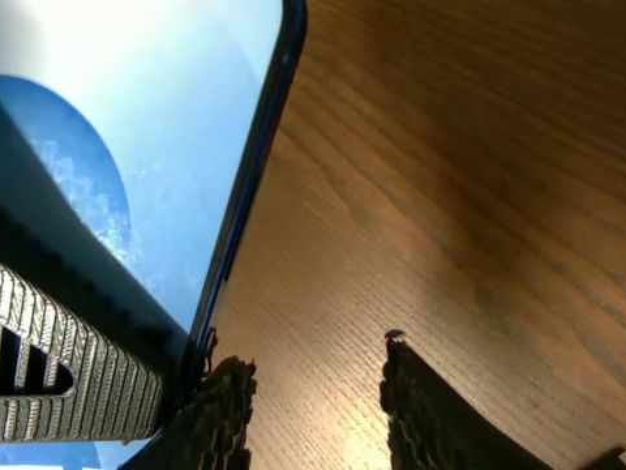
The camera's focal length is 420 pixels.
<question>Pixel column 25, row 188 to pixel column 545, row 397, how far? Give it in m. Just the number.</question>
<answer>0.204</answer>
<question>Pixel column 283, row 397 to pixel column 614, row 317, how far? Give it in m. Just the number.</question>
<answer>0.174</answer>
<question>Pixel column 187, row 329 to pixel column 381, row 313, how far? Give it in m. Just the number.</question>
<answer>0.167</answer>
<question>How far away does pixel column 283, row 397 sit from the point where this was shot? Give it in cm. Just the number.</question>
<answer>25.5</answer>
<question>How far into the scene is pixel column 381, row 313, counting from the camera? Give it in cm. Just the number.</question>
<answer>22.8</answer>
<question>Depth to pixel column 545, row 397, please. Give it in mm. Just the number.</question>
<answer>185</answer>
